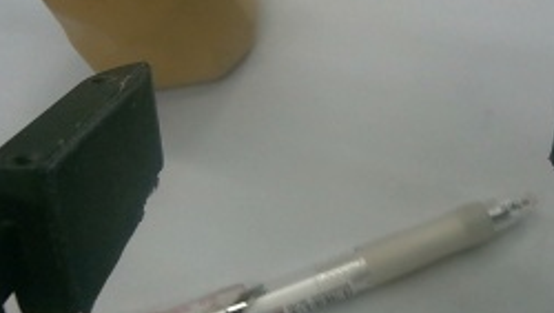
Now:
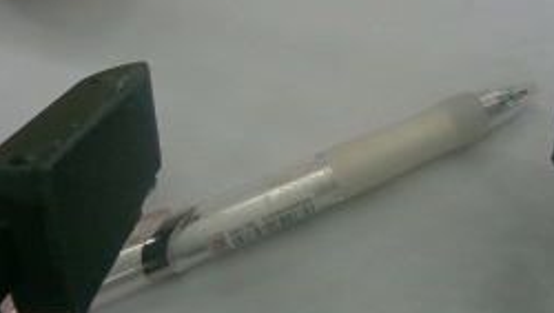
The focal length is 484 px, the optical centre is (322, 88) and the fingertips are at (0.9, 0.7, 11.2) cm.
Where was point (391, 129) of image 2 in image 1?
[413, 230]
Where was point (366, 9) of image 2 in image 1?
[401, 122]
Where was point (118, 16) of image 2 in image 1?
[207, 123]
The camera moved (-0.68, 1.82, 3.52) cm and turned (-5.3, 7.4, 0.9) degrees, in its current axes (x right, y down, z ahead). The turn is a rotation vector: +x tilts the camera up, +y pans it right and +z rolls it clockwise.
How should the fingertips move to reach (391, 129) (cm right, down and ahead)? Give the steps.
Match in image 1: (413, 230)
Lens distortion: small
Without the rotation = (413, 230) rotated by (5.3, -7.4, -0.9) degrees = (350, 180)
Parallax in y = 180 - 129 = 51 px
Pixels from centre = 180 - 88 = 92 px
Depth = (focal length * move down - pixels from centre * move ahead) / parallax = (484 * 1.82 - 92 * 3.52) / 51 = (880.88 - 323.84) / 51 = 557.04 / 51 = 10.9 cm
Right of the camera = (x - centre x) * depth / focal length = (391 - 322) * 10.9 / 484 = 1.6 cm
Down from the camera = (y - centre y) * depth / focal length = (129 - 88) * 10.9 / 484 = 0.9 cm
Offset = (right, down, depth) - fingertips = (1.6, 0.9, 10.9) - (0.9, 0.7, 11.2) = (0.7, 0.2, -0.3) cm
Would closing now pinch that exact spot? yes
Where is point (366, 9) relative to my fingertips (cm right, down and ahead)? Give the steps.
Match in image 1: (401, 122)
Lens distortion: small
Without the rotation = (401, 122) rotated by (5.3, -7.4, -0.9) degrees = (338, 76)
Parallax in y = 76 - 9 = 67 px
Pixels from centre = 76 - 88 = -12 px
Depth = (focal length * move down - pixels from centre * move ahead) / parallax = (484 * 1.82 - (-12) * 3.52) / 67 = (880.88 - (-42.24)) / 67 = 923.12 / 67 = 13.8 cm
Right of the camera = (x - centre x) * depth / focal length = (366 - 322) * 13.8 / 484 = 1.3 cm
Down from the camera = (y - centre y) * depth / focal length = (9 - 88) * 13.8 / 484 = -2.3 cm
Offset = (right, down, depth) - fingertips = (1.3, -2.3, 13.8) - (0.9, 0.7, 11.2) = (0.4, -3.0, 2.6) cm
Would closing now pinch that exact spot? no
